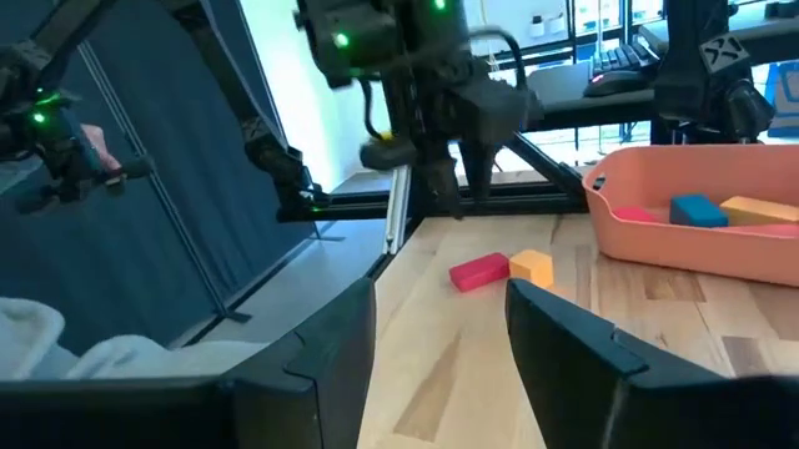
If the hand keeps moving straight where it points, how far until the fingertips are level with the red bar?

27.6 cm

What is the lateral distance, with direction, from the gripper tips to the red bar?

Right 6.1 cm

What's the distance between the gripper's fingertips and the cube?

28.9 cm

